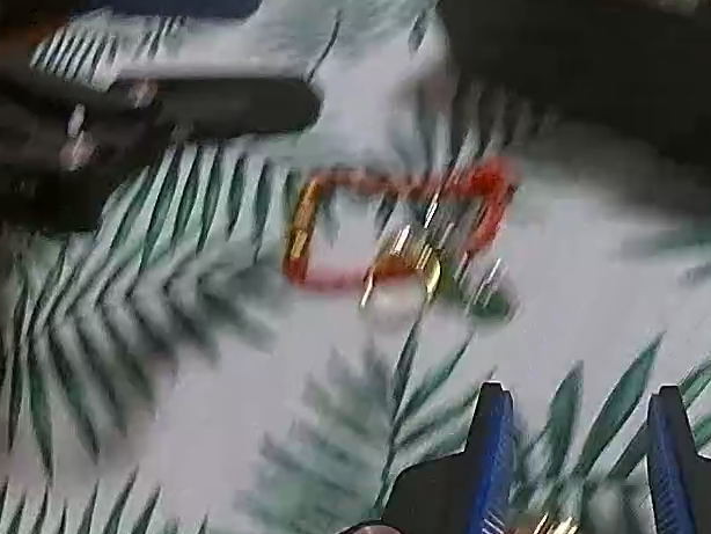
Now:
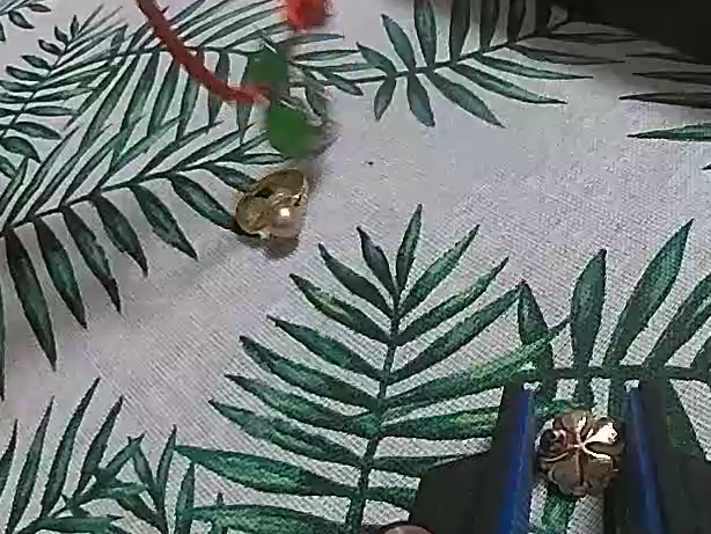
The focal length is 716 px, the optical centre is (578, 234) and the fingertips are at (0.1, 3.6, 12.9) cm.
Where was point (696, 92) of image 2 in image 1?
[676, 193]
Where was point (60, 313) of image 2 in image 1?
[100, 407]
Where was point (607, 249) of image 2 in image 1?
[584, 361]
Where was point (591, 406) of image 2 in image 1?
[559, 512]
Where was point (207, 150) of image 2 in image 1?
[226, 257]
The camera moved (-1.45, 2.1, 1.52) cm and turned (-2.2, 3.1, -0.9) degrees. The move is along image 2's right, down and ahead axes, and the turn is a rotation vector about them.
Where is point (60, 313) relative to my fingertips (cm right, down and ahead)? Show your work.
Match in image 1: (100, 407)
Lens distortion: too large to triangulate
Estimated depth ~ 14.5 cm
Right of the camera ~ -13.1 cm
Down from the camera ~ 2.0 cm
Offset = (right, down, depth) - fingertips = (-13.1, 2.0, 14.5) - (0.1, 3.6, 12.9) = (-13.2, -1.6, 1.6) cm
Would closing now pinch that exact spot? no
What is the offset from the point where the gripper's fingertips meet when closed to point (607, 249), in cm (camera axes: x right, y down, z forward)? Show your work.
Match in image 1: (584, 361)
Lens distortion: small
Without the rotation = (584, 361) rotated by (2.2, -3.1, 0.9) degrees = (544, 333)
Shift in y = 333 - 249 = 84 px
Pixels from centre = 333 - 234 = 99 px
Depth = (focal length * move down - pixels from centre * move ahead) / shift = (716 * 2.1 - 99 * 1.52) / 84 = (1503.6 - 150.48) / 84 = 1353.12 / 84 = 16.1 cm
Right of the camera = (x - centre x) * depth / focal length = (607 - 578) * 16.1 / 716 = 0.7 cm
Down from the camera = (y - centre y) * depth / focal length = (249 - 234) * 16.1 / 716 = 0.3 cm
Offset = (right, down, depth) - fingertips = (0.7, 0.3, 16.1) - (0.1, 3.6, 12.9) = (0.6, -3.3, 3.2) cm
Would closing now pinch that exact spot? no
